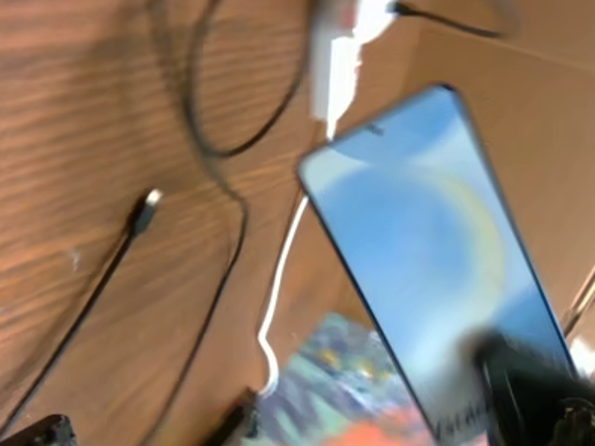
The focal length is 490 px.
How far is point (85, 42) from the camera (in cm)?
22.6
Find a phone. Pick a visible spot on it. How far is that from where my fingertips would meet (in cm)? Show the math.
Where the fingertips would meet: at (296, 440), depth ≈ 9.5 cm
Phone: at (398, 183), depth ≈ 20.5 cm
Forward = object depth − fingertip depth = 20.5 − 9.5 = 11.0 cm
Right of the fingertips ≈ 4.2 cm
Down from the fingertips ≈ -6.9 cm
Distance = √(forward² + right² + down²) = √(11.0² + 4.2² + (-6.9)²) = 13.6 cm
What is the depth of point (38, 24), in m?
0.202
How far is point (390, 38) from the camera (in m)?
0.668
